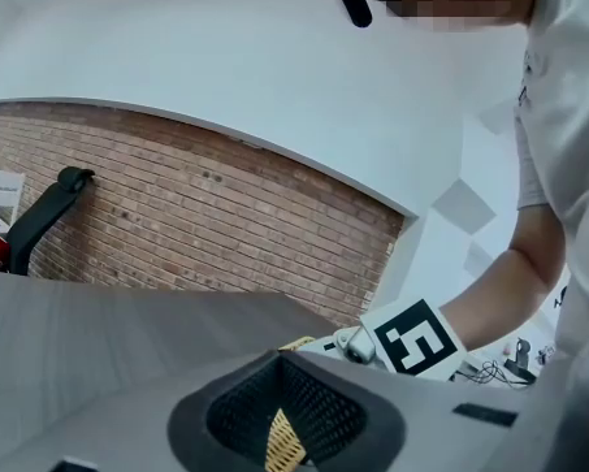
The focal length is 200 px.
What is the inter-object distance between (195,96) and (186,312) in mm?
975

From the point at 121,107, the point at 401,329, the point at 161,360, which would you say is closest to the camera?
the point at 401,329

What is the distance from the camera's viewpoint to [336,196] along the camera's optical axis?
3.450ft

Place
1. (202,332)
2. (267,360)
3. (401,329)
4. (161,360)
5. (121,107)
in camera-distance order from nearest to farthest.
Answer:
(267,360) → (401,329) → (161,360) → (202,332) → (121,107)

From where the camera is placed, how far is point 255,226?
98.9 centimetres

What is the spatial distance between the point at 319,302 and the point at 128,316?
913 mm

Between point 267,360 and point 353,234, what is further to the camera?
point 353,234

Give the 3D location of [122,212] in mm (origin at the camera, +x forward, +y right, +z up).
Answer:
(863, -947, 152)

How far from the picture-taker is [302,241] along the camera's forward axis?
3.376 feet

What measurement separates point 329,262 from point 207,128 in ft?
3.09

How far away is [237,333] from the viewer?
448mm

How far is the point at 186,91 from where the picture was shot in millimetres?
781

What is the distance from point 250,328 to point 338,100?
1.09m

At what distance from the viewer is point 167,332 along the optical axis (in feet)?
1.10

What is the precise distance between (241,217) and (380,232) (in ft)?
2.55

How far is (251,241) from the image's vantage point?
3.241 feet

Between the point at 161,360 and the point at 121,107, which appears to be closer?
the point at 161,360

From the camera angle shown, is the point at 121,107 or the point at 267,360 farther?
the point at 121,107

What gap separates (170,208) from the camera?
2.998ft

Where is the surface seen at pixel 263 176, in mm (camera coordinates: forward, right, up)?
(988, -157, 310)

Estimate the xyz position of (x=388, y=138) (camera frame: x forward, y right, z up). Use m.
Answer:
(0.950, 0.494, 0.515)

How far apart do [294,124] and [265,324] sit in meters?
0.86

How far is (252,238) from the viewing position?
98.9cm
